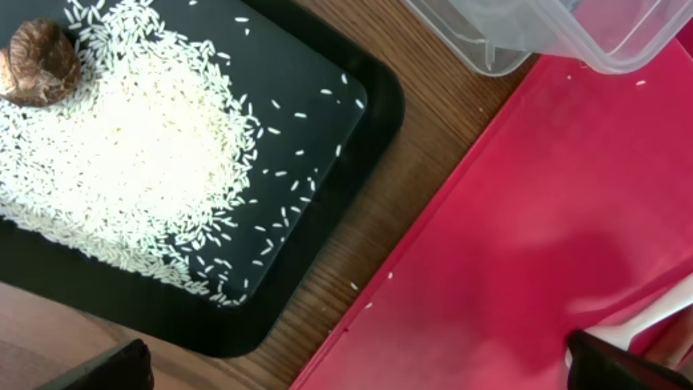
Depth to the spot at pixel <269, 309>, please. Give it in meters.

0.262 meters

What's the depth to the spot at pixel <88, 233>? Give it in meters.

0.249 meters

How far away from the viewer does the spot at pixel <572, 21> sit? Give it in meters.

0.161 meters

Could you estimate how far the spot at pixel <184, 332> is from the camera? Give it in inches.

9.9 inches

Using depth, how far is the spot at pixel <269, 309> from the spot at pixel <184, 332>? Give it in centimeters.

5.0 centimeters

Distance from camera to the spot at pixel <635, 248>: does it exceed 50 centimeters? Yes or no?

No

